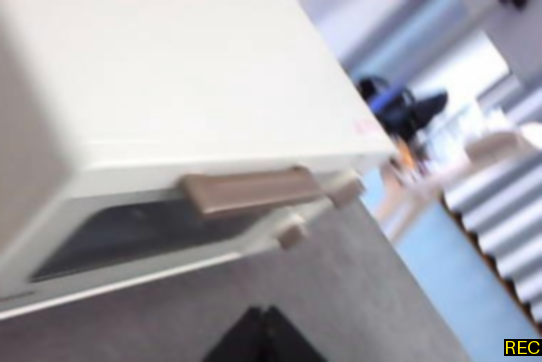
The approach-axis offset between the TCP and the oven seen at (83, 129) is 200 mm.
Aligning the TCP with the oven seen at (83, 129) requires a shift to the left.
